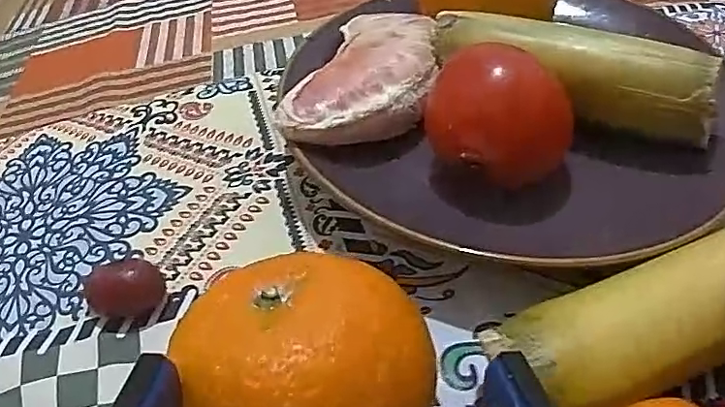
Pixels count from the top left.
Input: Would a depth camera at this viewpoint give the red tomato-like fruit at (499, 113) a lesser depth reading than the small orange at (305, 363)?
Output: no
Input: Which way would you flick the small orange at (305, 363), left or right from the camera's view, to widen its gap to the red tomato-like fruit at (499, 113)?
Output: left
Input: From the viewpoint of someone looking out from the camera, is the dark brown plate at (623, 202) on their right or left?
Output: right
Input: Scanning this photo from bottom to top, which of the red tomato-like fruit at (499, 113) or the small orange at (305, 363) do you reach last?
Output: the red tomato-like fruit
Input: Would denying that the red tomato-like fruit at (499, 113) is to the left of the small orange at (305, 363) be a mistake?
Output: no
